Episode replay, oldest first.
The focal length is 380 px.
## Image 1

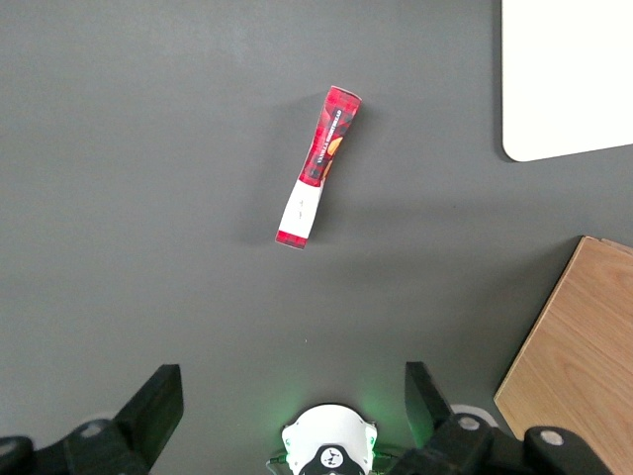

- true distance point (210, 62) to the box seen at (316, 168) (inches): 8.1
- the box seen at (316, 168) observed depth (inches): 21.3
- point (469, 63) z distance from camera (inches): 20.7
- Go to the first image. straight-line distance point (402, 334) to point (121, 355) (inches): 19.8
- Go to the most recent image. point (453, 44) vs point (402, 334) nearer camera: point (453, 44)
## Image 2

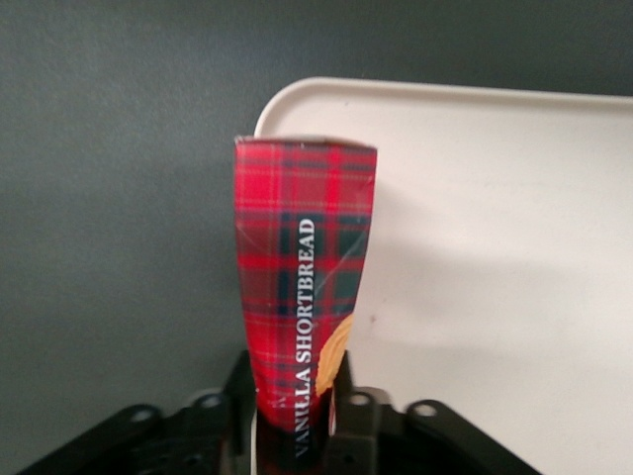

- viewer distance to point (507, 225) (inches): 7.4
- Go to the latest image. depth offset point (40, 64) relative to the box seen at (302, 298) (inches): 2.3
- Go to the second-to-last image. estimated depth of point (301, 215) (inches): 22.6
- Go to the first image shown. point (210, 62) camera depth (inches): 20.7
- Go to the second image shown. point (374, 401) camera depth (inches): 4.6
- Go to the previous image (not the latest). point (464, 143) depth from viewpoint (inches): 22.2
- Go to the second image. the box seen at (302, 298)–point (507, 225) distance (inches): 4.8
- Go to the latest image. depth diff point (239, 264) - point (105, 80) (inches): -2.4
